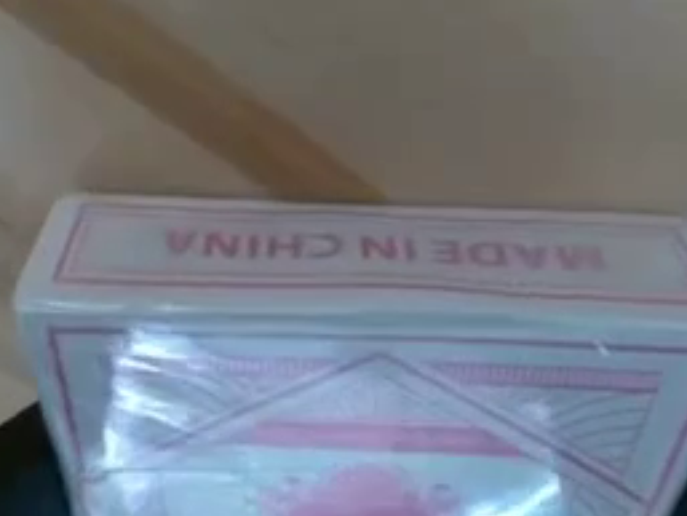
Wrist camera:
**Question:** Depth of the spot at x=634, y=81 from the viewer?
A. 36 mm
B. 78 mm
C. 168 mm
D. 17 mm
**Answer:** B. 78 mm

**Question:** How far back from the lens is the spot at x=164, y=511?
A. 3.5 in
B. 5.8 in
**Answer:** A. 3.5 in

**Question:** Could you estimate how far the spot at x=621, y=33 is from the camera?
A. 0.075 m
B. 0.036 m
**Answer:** A. 0.075 m

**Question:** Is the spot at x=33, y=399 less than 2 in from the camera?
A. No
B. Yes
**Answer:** A. No

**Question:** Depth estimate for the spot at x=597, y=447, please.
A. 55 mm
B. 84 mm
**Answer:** B. 84 mm

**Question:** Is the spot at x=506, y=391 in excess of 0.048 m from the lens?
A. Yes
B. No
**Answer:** A. Yes

